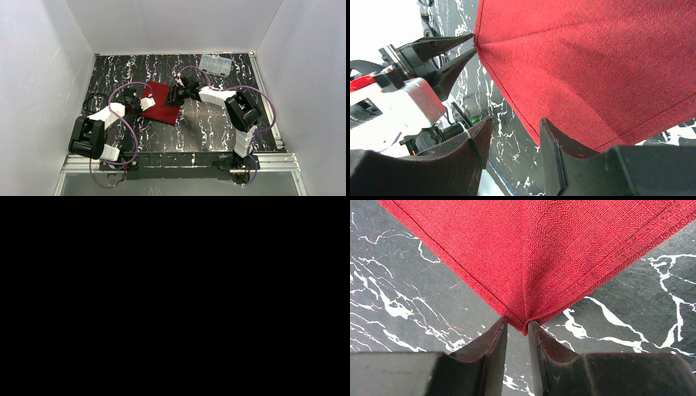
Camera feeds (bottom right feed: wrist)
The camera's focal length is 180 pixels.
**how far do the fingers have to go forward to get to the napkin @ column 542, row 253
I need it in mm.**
13 millimeters

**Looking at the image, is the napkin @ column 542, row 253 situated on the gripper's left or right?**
right

